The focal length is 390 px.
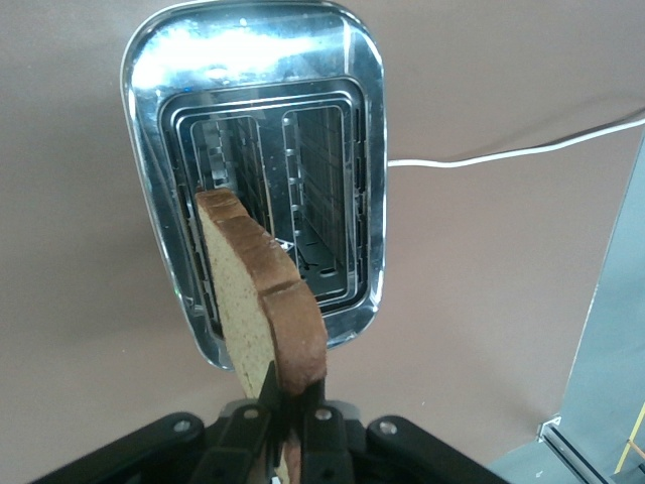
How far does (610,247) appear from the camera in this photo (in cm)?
69.2

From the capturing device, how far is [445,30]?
42.6 cm

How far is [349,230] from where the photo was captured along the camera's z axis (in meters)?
0.288

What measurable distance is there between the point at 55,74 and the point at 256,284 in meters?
0.320

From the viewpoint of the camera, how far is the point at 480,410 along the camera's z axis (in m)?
0.781

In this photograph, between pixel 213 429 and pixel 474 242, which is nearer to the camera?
pixel 213 429

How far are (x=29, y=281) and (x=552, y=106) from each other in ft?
2.151

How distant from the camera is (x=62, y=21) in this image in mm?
318

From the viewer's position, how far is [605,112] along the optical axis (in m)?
0.548

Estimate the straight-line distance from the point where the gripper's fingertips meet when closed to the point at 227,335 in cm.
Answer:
8.4

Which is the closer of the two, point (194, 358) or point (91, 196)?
point (91, 196)

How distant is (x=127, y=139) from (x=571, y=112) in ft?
1.825

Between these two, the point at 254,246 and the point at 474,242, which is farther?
the point at 474,242

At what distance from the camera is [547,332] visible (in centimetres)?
73.9

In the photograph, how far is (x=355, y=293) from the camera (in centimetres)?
30.6

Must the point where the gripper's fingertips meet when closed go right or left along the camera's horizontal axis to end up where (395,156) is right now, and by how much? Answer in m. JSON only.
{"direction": "right", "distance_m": 0.096}

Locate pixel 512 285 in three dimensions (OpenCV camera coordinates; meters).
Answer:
(0.312, 0.070, 0.646)

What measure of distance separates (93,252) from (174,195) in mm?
237

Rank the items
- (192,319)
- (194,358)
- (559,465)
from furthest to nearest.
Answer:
(559,465), (194,358), (192,319)

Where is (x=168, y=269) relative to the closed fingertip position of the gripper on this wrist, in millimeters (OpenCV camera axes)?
(-90, -43, 87)

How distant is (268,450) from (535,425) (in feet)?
3.221

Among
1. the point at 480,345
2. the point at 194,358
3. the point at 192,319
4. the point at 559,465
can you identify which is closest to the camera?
the point at 192,319

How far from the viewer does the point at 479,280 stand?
61.3cm

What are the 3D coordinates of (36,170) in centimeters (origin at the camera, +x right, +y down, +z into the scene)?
(-26.6, -6.7, 35.6)

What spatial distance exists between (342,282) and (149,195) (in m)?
0.155

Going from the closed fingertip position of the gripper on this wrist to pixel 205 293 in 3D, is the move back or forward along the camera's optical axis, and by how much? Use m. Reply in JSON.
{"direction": "forward", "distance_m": 0.098}

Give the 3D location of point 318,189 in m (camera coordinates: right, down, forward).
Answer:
(-0.005, -0.045, 0.323)
